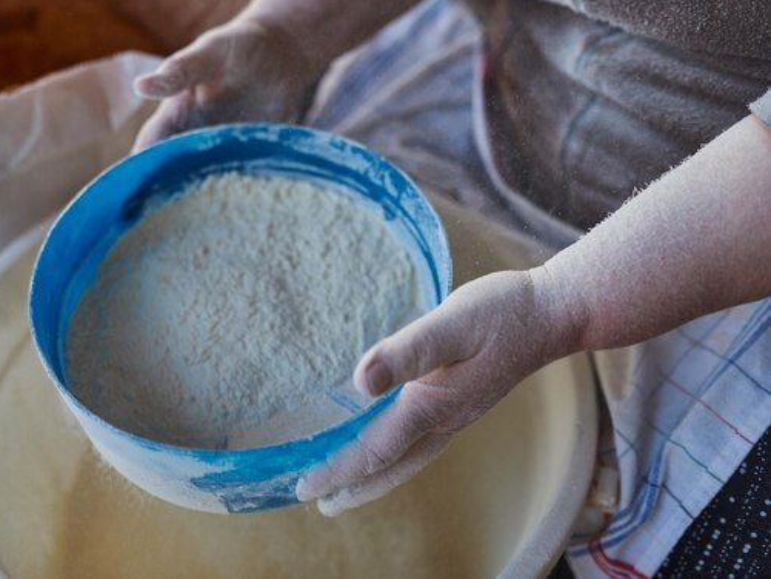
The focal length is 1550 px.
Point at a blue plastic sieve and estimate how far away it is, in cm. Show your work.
Position in the image: (125, 211)
Edge pixels: (122, 473), (307, 128)
Size in pixels = sqrt((307 - 122)^2 + (473 - 128)^2) = 391 px
Actual size ≈ 23.5 cm
Distance from the camera = focal length * actual size / size in pixels = 1550 * 23.5 / 391 = 93.2 cm
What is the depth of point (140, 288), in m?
0.928
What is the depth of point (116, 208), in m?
0.962
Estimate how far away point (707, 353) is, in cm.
90.9
